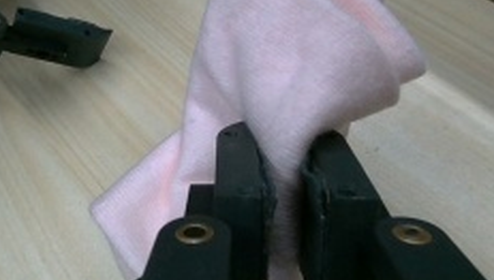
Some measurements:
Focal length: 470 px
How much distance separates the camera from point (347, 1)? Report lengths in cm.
It's roughly 8.9 cm from the lens.

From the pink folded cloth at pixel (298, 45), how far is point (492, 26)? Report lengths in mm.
Somewhere around 136 mm.

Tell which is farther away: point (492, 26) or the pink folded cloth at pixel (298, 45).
My answer is point (492, 26).

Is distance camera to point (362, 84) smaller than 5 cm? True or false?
false

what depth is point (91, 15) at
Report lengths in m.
Looks like 0.235 m.

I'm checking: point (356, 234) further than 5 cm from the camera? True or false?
true

